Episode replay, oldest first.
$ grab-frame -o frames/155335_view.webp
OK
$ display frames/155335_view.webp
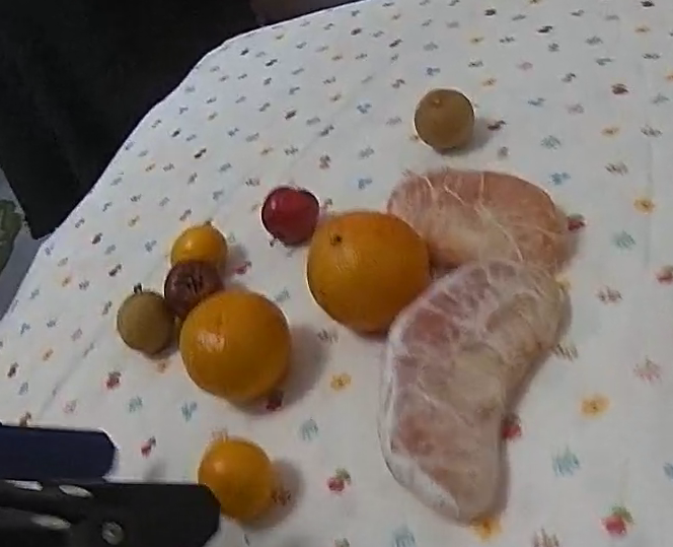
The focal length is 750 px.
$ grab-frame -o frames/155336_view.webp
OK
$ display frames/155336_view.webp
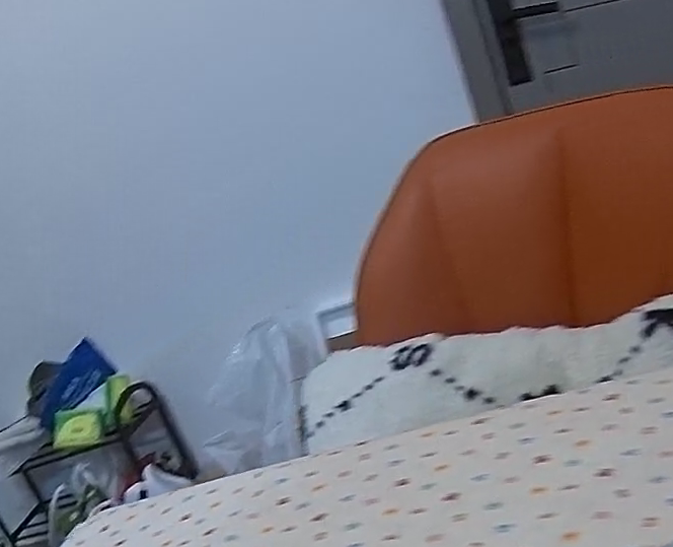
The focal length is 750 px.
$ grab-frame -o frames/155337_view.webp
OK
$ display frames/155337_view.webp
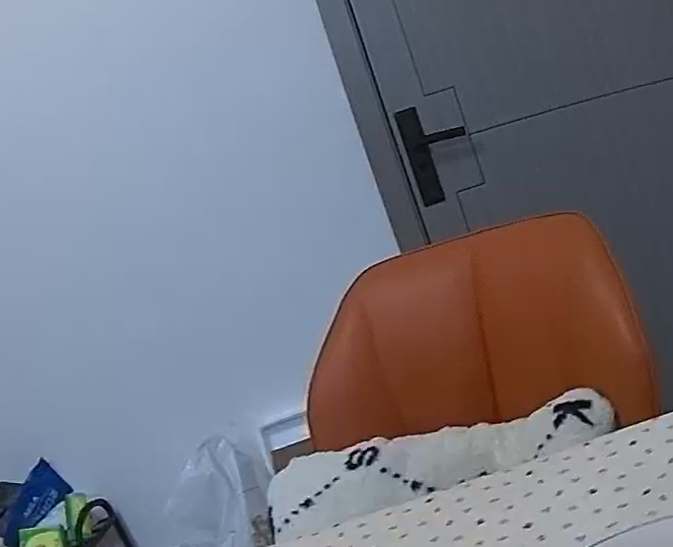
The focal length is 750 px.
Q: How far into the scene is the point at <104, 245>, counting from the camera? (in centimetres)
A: 189.8 cm.
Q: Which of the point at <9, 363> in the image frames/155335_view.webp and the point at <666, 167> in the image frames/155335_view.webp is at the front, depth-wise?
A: The point at <666, 167> in the image frames/155335_view.webp is closest.
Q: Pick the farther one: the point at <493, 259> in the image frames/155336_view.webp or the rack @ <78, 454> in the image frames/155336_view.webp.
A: It's the rack @ <78, 454> in the image frames/155336_view.webp.
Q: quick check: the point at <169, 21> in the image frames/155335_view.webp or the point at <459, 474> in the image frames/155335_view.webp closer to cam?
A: Closer: the point at <459, 474> in the image frames/155335_view.webp
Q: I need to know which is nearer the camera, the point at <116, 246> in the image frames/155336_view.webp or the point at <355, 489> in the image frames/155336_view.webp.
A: Closer: the point at <355, 489> in the image frames/155336_view.webp
